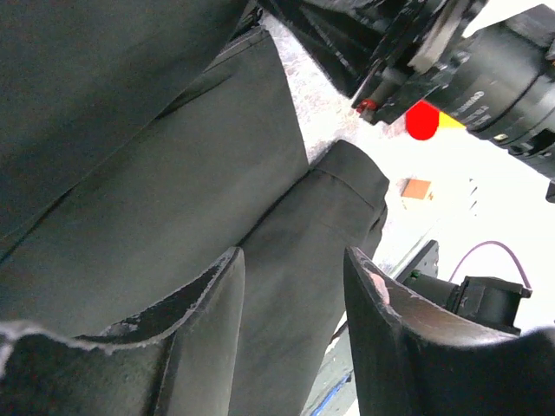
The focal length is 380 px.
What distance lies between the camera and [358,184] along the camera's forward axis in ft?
1.057

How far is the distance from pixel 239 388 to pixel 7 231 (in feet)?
0.564

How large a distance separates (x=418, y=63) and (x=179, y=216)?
150 millimetres

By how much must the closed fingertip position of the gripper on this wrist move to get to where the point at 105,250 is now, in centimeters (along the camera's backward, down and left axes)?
(-4.2, 0.2, 9.2)

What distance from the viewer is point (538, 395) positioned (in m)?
0.032

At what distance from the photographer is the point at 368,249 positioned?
34.9 cm

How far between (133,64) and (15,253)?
0.100 metres

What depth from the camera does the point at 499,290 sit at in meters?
0.410

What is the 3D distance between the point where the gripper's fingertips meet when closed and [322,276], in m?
0.145

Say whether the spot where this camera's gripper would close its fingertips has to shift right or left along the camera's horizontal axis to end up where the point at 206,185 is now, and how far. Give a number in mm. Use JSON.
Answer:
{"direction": "left", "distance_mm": 48}

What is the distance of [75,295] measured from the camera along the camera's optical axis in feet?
0.604

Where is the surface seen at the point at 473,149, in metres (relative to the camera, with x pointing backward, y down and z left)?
(-0.637, -0.103, -0.345)

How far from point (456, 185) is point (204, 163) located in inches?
19.79

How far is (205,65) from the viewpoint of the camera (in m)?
0.214

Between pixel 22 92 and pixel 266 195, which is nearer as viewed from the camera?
pixel 22 92

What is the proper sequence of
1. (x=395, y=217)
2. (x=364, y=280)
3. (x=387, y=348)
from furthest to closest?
(x=395, y=217)
(x=364, y=280)
(x=387, y=348)

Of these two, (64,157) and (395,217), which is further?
(395,217)

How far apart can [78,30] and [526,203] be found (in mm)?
721

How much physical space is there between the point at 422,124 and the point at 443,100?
284mm

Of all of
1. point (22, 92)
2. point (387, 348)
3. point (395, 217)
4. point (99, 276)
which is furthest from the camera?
point (395, 217)

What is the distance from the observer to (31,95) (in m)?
0.157

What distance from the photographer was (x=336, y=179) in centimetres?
31.0

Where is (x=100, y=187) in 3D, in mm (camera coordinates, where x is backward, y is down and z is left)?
(-185, -10, 85)

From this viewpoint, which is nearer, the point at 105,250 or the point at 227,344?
the point at 227,344

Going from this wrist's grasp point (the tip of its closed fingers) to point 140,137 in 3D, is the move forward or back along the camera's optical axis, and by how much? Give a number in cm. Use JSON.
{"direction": "forward", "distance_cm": 4.5}

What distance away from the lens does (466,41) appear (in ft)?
0.412

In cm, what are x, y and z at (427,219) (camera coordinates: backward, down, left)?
(-52.7, 1.7, -21.5)
